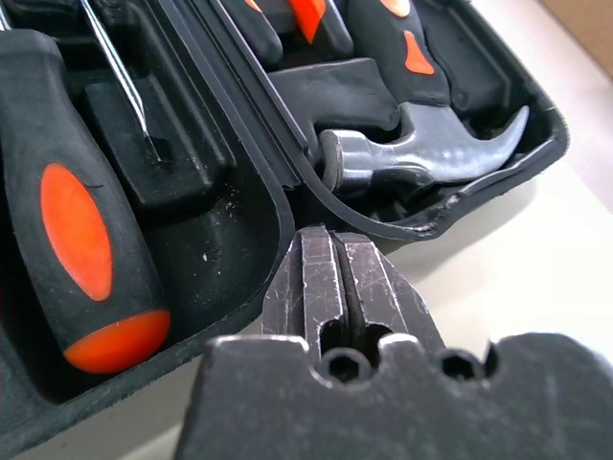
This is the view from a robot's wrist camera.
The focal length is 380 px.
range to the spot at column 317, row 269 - 3 inches
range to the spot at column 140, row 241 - 4 inches
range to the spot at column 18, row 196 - 4 inches
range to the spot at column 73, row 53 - 5 inches
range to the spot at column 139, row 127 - 5 inches
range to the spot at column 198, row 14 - 5 inches
